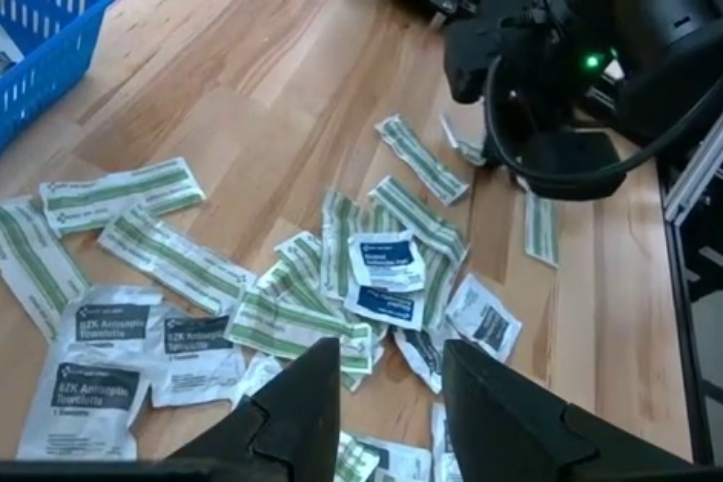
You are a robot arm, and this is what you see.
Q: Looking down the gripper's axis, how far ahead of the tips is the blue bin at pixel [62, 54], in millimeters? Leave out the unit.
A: 203
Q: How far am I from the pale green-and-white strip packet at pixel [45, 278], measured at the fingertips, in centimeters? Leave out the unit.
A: 21.9
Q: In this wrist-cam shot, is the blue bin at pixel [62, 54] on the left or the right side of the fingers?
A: left
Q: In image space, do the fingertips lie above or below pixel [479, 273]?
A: below
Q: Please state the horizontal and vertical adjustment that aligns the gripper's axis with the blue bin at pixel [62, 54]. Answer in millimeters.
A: 169 to the left, 80 up
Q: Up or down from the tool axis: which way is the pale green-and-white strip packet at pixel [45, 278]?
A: down
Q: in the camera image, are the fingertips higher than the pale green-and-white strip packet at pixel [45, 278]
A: no
